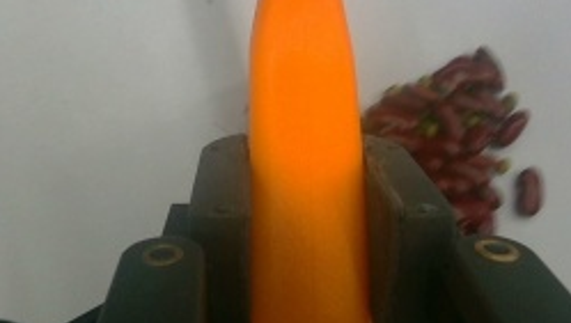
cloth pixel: Not in view
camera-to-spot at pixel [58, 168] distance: 16.2 centimetres
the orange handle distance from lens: 8.8 centimetres
